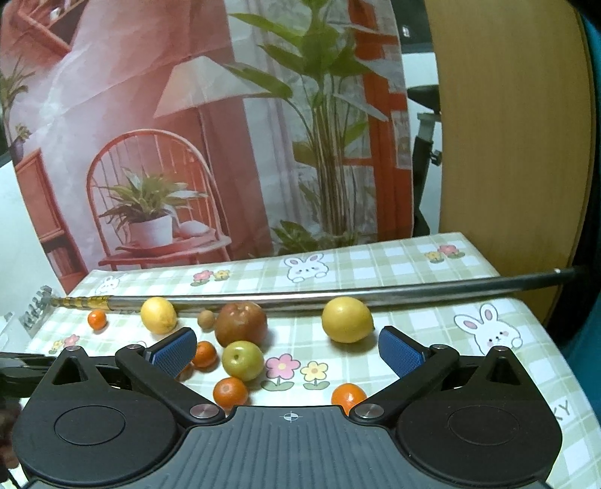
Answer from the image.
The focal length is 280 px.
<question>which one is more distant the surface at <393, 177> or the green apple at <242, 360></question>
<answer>surface at <393, 177></answer>
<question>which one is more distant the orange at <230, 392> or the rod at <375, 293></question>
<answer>rod</answer>
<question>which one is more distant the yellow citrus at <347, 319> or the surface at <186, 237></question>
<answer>surface at <186, 237></answer>
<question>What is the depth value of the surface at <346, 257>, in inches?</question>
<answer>19.6</answer>
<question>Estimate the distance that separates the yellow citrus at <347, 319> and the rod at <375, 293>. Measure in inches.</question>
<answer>3.0</answer>
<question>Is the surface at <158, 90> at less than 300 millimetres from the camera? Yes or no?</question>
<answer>no</answer>
